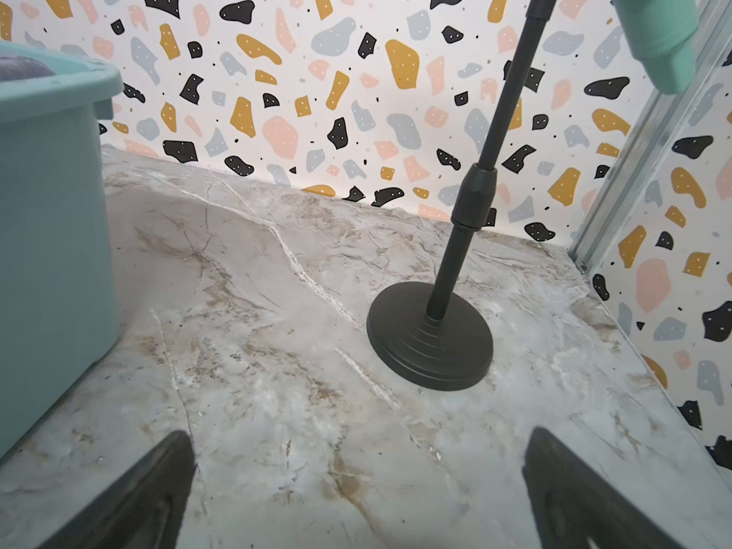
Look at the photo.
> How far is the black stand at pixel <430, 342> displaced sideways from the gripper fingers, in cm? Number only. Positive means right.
5.7
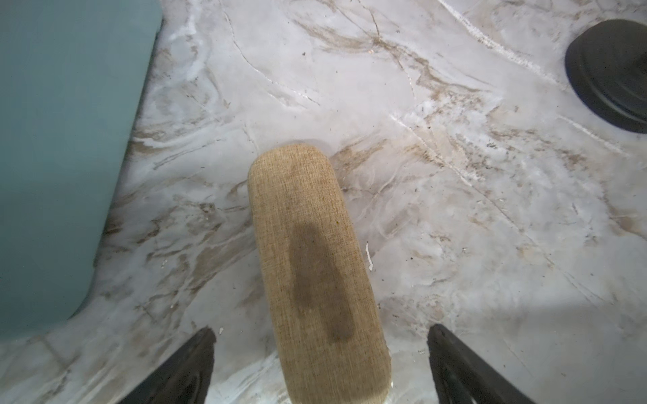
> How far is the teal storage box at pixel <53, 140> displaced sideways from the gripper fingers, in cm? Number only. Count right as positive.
-14.0
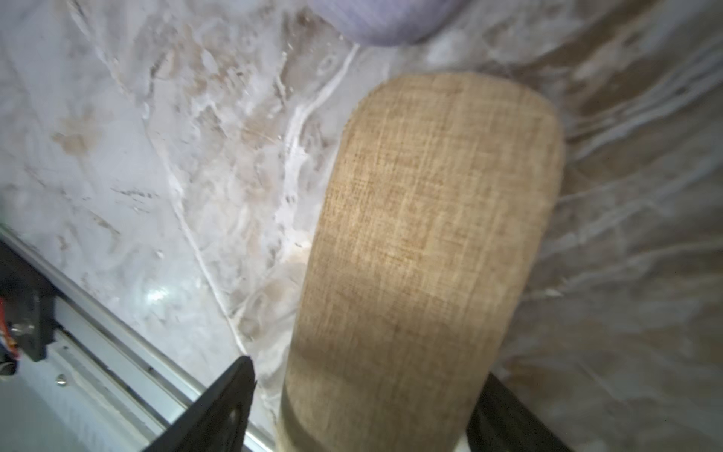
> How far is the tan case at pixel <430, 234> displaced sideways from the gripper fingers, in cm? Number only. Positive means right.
1.9
